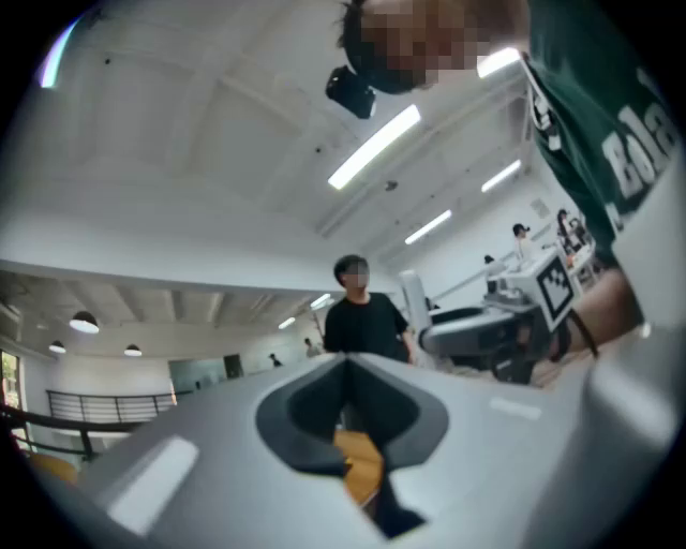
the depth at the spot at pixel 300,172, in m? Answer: The spot at pixel 300,172 appears at a camera distance of 2.217 metres.
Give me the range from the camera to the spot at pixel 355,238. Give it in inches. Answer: The distance from the camera to the spot at pixel 355,238 is 156.6 inches.
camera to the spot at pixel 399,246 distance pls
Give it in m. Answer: Along the camera's viewing axis, the spot at pixel 399,246 is 4.643 metres out.
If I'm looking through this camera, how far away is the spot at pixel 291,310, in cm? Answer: The estimated depth of the spot at pixel 291,310 from the camera is 570.5 centimetres.
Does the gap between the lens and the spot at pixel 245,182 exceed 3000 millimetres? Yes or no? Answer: no
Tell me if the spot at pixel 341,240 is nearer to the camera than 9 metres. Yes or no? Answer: yes
